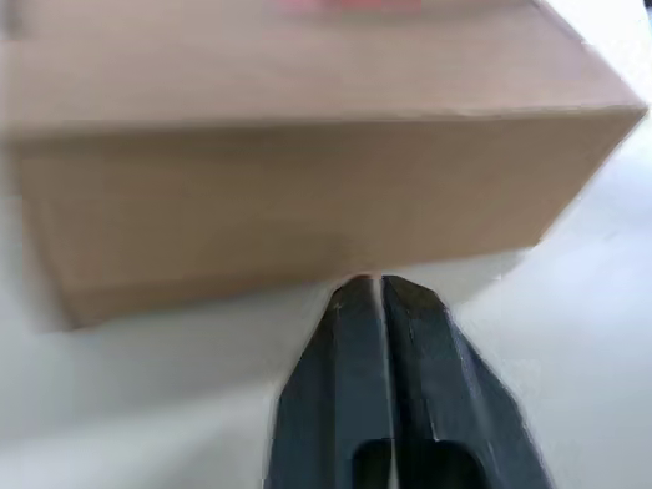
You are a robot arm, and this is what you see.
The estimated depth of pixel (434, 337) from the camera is 6.8 centimetres.
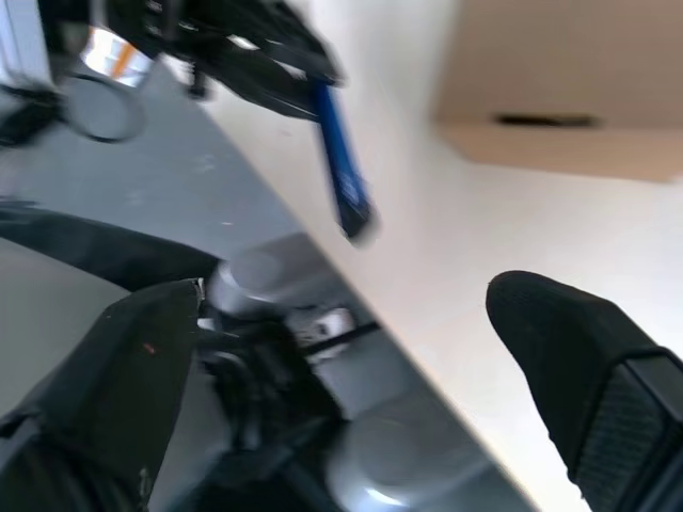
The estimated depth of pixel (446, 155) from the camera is 23.8 centimetres.
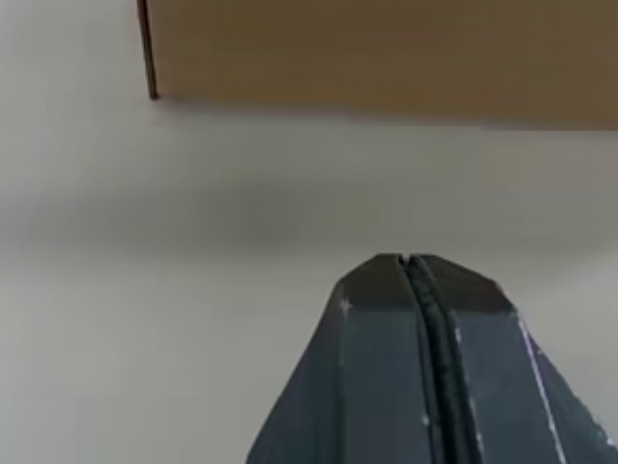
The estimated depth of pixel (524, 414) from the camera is 6.4 centimetres.
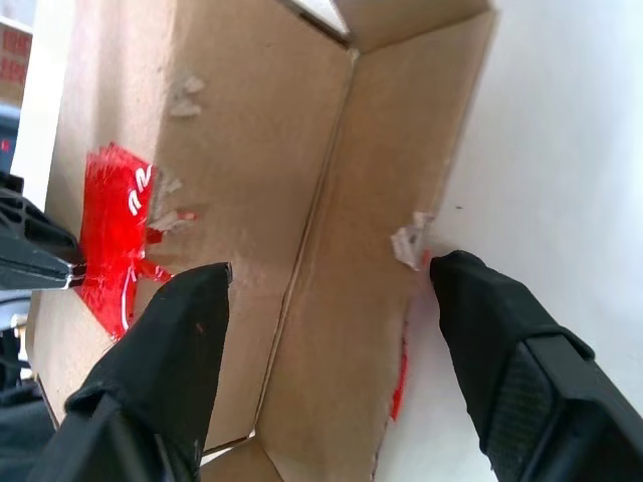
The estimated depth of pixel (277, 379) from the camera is 14.2 centimetres.
